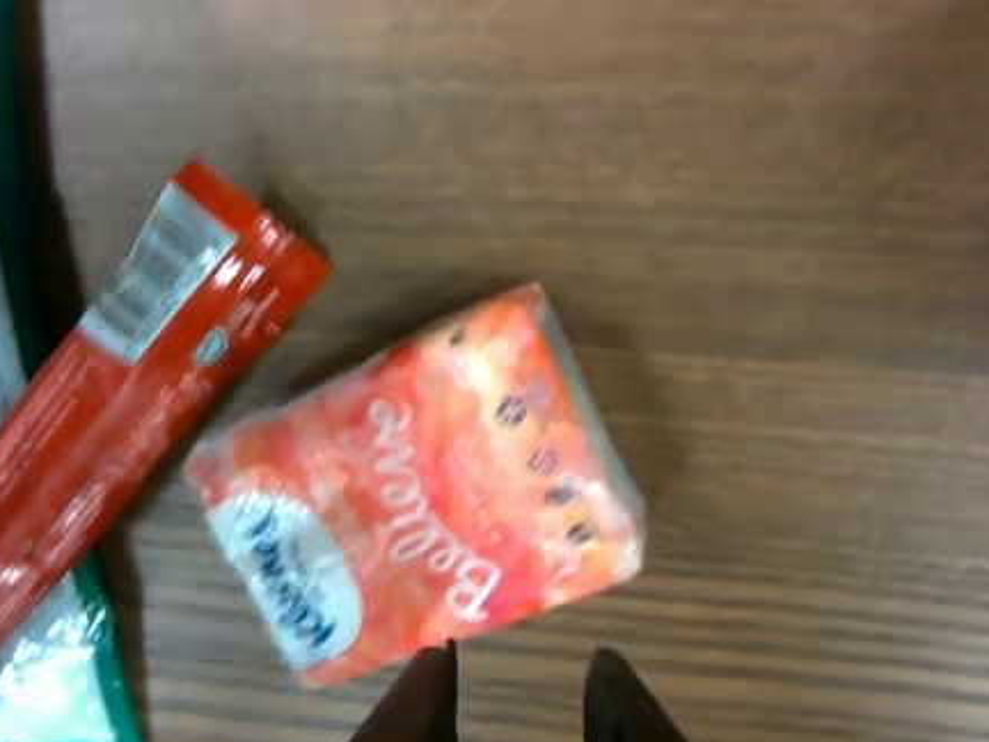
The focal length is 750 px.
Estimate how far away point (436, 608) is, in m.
0.129
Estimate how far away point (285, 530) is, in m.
0.134
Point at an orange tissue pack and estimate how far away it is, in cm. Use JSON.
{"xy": [424, 484], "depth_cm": 12.5}
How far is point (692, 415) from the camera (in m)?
0.147
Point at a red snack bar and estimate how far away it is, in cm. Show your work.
Position in the image: (95, 436)
Edges: (0, 425), (115, 516)
Span in the image = sqrt((115 - 0)^2 + (516 - 425)^2) = 147 px
Physical span: about 2.8 cm
Depth = focal length * physical span / span in the image = 750 * 2.8 / 147 = 14.3 cm
